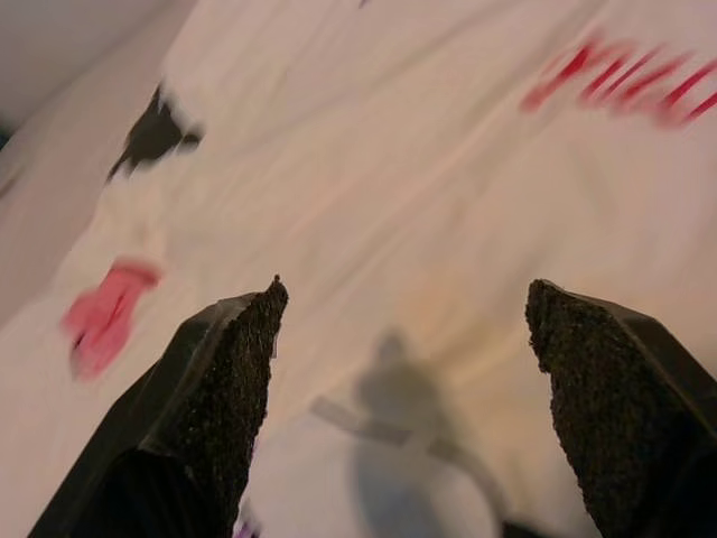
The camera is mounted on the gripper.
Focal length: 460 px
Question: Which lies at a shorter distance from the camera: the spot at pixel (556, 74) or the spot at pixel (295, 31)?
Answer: Going with the spot at pixel (556, 74).

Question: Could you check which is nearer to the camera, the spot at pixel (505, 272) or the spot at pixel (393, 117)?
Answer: The spot at pixel (505, 272) is nearer.

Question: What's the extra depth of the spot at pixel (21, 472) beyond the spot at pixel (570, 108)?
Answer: 0.072 meters, approximately.

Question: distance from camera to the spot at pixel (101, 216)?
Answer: It's roughly 0.349 meters from the lens.

